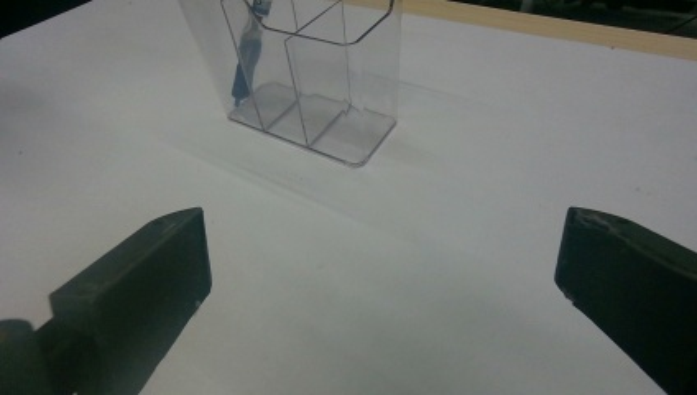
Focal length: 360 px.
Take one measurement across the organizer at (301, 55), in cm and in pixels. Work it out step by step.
True size: about 13.0 cm
Opposite edges: (214, 83), (396, 83)
Apparent size = 396 - 214 = 182 px
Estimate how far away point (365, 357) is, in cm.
16.3
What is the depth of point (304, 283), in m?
0.189
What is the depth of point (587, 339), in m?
0.160
